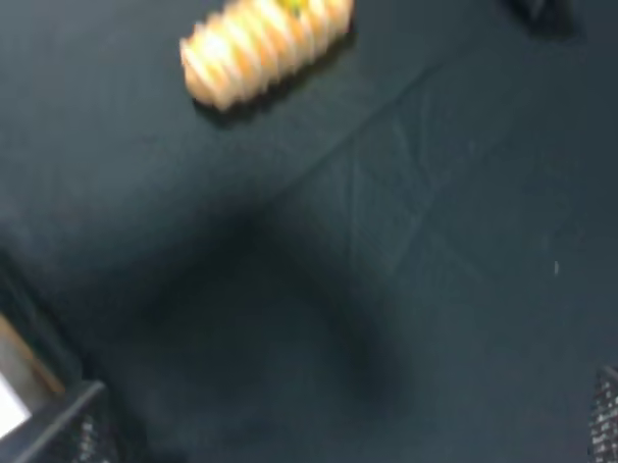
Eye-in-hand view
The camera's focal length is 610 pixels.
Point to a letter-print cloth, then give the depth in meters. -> This photo doesn't show any letter-print cloth.
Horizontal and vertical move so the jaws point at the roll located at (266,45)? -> left 0.045 meters, up 0.039 meters
